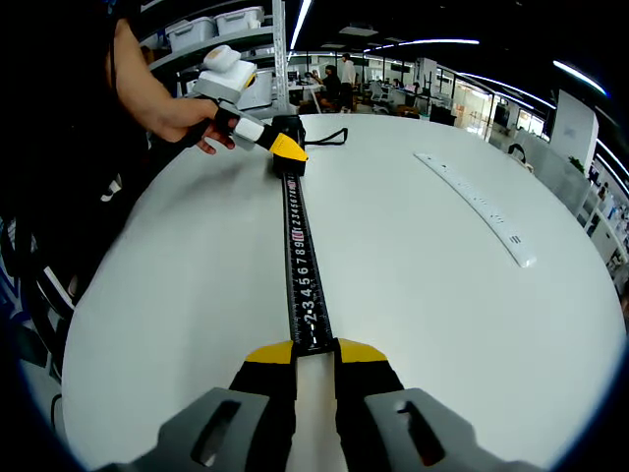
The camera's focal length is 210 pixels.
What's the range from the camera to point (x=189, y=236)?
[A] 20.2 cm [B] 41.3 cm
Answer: A
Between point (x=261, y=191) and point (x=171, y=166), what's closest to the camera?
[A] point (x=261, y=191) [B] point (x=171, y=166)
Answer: A
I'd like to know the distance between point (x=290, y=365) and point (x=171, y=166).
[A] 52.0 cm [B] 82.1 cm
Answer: A
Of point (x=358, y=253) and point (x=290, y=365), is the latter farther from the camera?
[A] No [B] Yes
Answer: A
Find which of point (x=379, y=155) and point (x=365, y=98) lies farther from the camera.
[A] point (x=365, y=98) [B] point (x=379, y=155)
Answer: A
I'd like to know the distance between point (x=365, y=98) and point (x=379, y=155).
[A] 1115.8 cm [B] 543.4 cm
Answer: B
